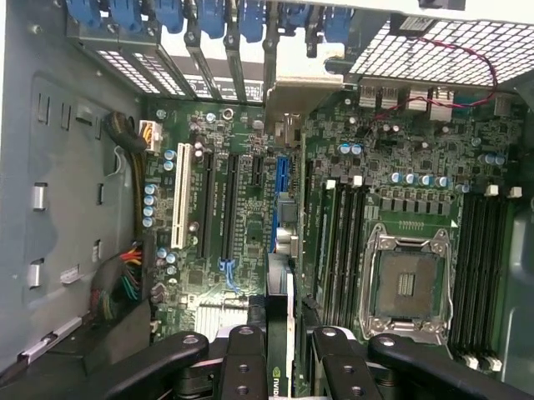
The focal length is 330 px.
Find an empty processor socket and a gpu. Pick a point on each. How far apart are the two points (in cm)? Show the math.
Empty processor socket: pixel (409, 282), depth ≈ 28.5 cm
Gpu: pixel (280, 329), depth ≈ 13.0 cm
Gap across the image ≈ 12.1 cm
Depth gap = 28.5 - 13.0 = 15.5 cm
Distance = sqrt(gap across the image^2 + depth gap^2) = sqrt(12.1^2 + 15.5^2) = 19.7 cm
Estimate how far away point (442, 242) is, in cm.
28.0
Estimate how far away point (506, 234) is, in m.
0.286
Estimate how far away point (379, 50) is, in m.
0.198
